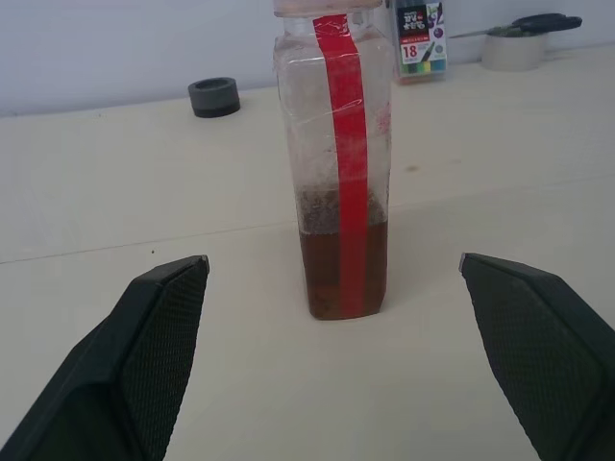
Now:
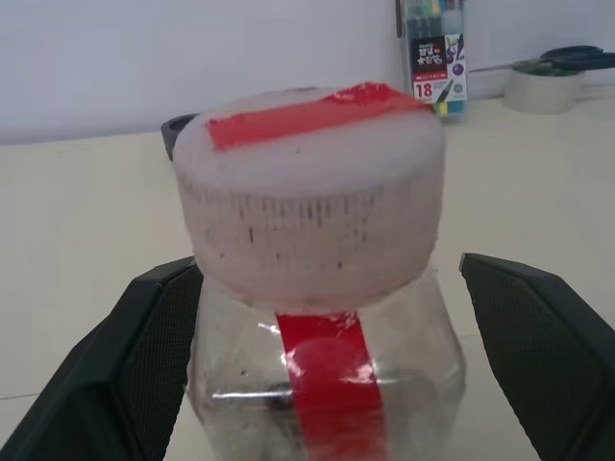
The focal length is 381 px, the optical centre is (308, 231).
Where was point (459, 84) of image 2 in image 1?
[440, 46]
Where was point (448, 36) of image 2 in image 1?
[429, 4]
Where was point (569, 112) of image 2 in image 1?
[536, 69]
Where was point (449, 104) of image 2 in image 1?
[431, 63]
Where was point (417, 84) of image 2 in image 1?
[404, 47]
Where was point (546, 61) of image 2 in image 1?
[516, 27]
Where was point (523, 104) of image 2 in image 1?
[497, 63]
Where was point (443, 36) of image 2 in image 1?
[425, 4]
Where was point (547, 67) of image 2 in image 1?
[517, 31]
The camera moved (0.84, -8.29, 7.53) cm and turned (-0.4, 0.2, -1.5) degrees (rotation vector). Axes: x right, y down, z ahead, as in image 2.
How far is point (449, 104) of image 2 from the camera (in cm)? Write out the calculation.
Same point in image 1: (431, 63)
Lens distortion: small
With the camera's turn undone = (431, 63) rotated by (0.4, -0.2, 1.5) degrees = (434, 63)
Shift in y = 63 - 104 = -41 px
Pixels from centre = 63 - 231 = -168 px
Depth = (focal length * move down - pixels from centre * move ahead) / shift = (381 * (-8.29) - (-168) * 7.53) / (-41) = (-3158.49 - (-1265.04)) / (-41) = -1893.45 / (-41) = 46.2 cm
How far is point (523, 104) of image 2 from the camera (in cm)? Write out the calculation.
Same point in image 1: (497, 63)
Lens distortion: small
With the camera's turn undone = (497, 63) rotated by (0.4, -0.2, 1.5) degrees = (500, 65)
Shift in y = 65 - 104 = -39 px
Pixels from centre = 65 - 231 = -166 px
Depth = (focal length * move down - pixels from centre * move ahead) / shift = (381 * (-8.29) - (-166) * 7.53) / (-39) = (-3158.49 - (-1249.98)) / (-39) = -1908.51 / (-39) = 48.9 cm
